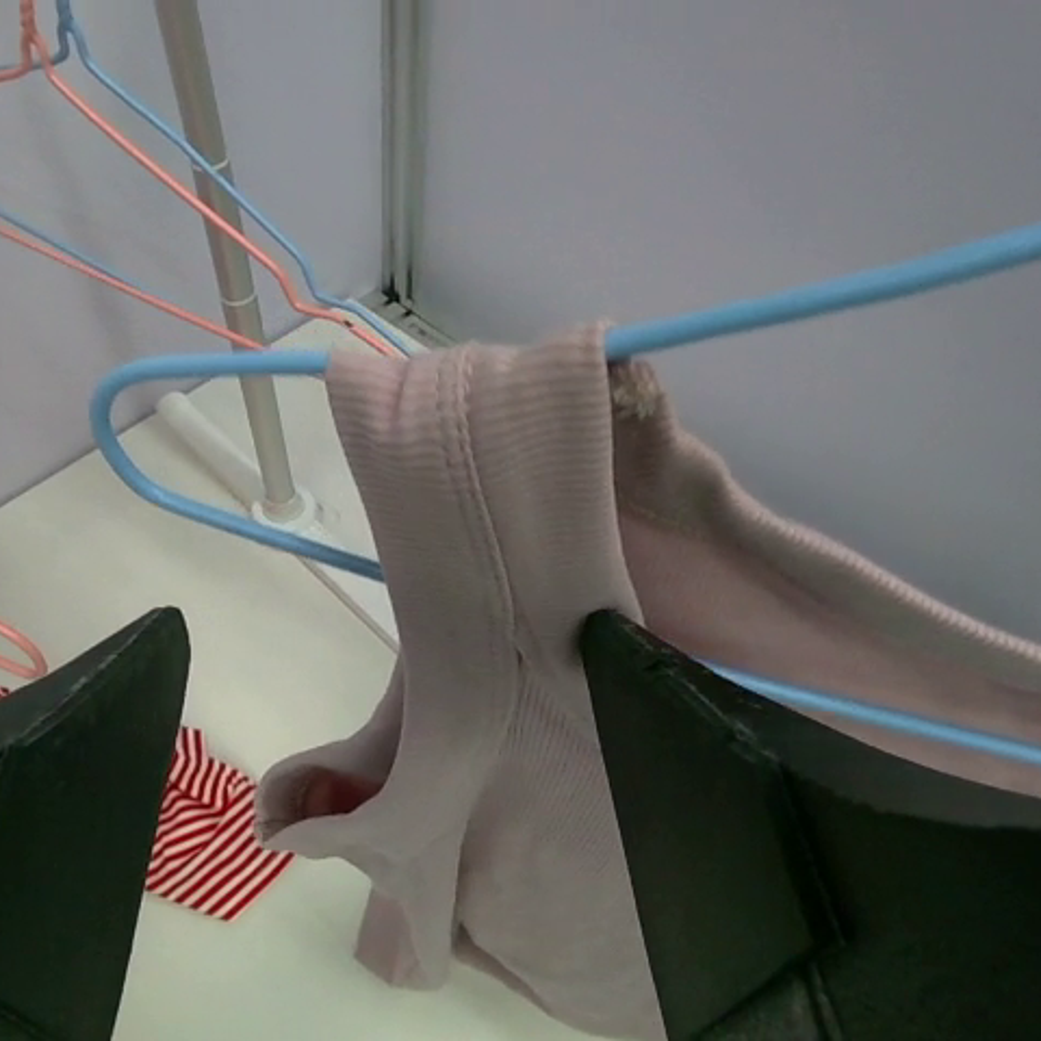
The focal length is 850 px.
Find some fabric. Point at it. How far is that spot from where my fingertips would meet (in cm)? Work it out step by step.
Where the fingertips would meet: pixel (393, 638), depth: about 14.9 cm
Fabric: pixel (211, 866), depth: about 56.3 cm
Forward = object depth - fingertip depth = 56.3 - 14.9 = 41.4 cm
Right of the fingertips: about -12.7 cm
Down from the fingertips: about 20.7 cm
Distance = sqrt(forward^2 + right^2 + down^2) = sqrt(41.4^2 + (-12.7)^2 + 20.7^2) = 48.0 cm
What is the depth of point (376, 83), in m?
0.806
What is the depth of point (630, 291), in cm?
76.7
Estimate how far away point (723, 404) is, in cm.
76.2
